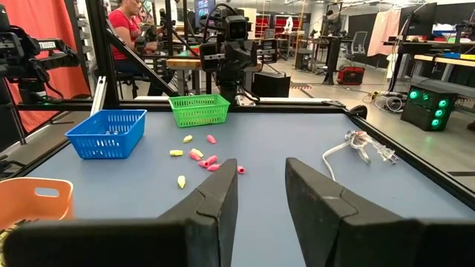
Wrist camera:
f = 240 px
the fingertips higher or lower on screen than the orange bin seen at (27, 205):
higher
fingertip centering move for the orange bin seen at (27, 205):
left by 27.8 cm and down by 13.8 cm
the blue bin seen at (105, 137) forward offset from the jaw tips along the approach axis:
31.5 cm
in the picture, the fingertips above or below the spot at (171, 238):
above
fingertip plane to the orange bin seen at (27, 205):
15.7 cm
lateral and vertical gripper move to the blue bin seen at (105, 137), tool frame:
left by 25.4 cm and down by 10.8 cm
